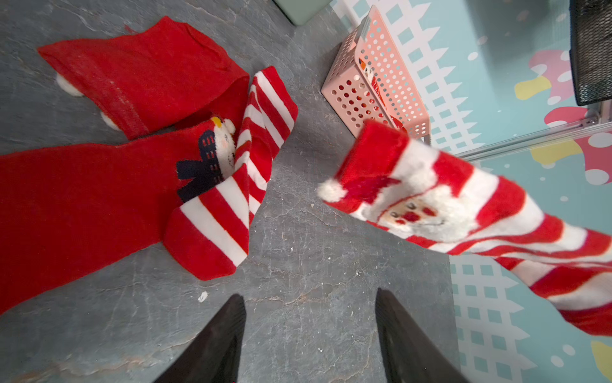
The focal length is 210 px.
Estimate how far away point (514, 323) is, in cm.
58.9
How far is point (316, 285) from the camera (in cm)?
28.1
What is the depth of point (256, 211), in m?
0.241
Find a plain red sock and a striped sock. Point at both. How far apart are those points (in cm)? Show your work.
Plain red sock: at (142, 72), depth ~ 17.2 cm
Striped sock: at (225, 212), depth ~ 18.2 cm
Gap across the image ~ 12.4 cm
Depth gap = 18.2 - 17.2 = 1.0 cm
Total distance = sqrt(gap across the image**2 + depth gap**2) = sqrt(12.4**2 + 1.0**2) = 12.4 cm
